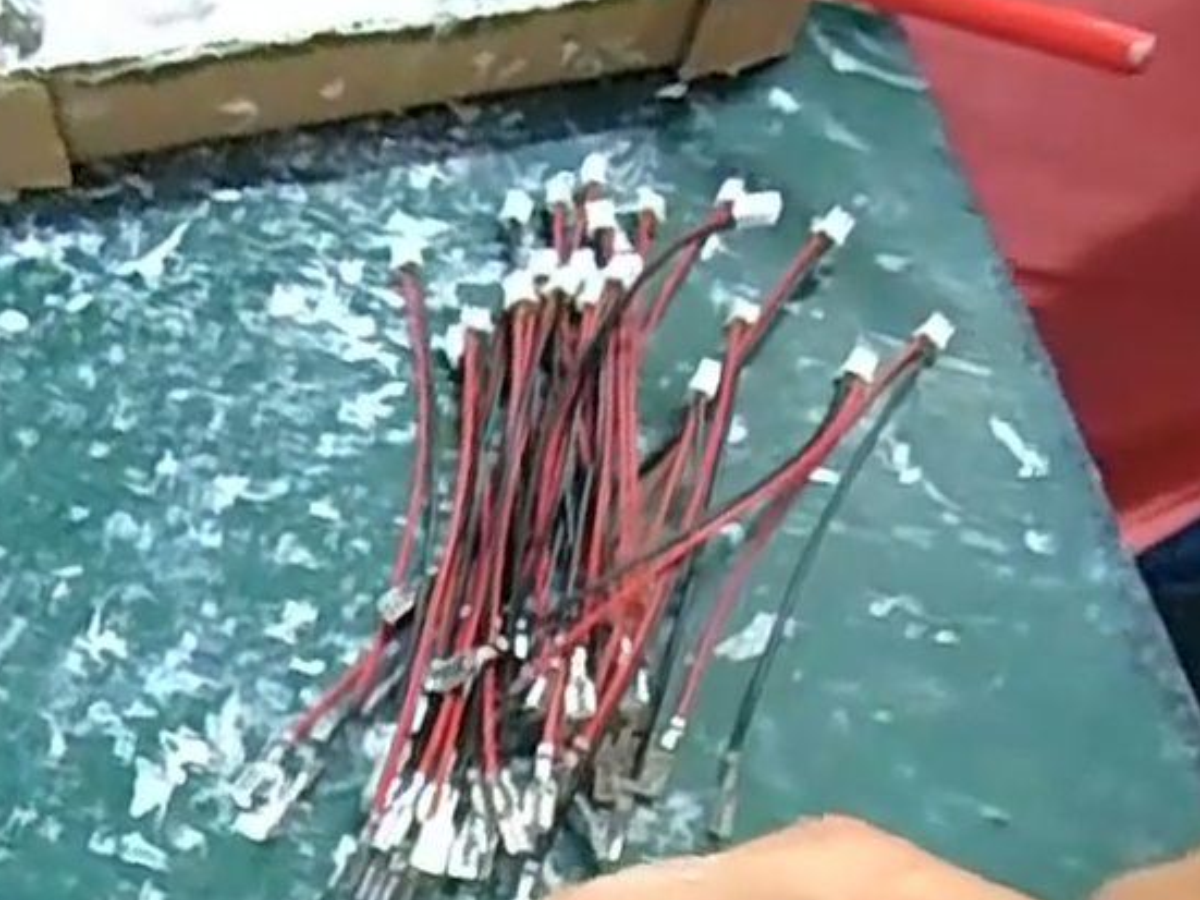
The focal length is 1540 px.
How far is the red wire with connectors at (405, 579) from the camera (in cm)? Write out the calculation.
Endpoints: (427, 290), (264, 839)
Physical size ≈ 12.4 cm
Size in the image = √((427 − 264)² + (839 − 290)²) = 573 px
Depth = focal length × physical size ÷ size in the image = 1540 × 12.4 ÷ 573 = 33.3 cm
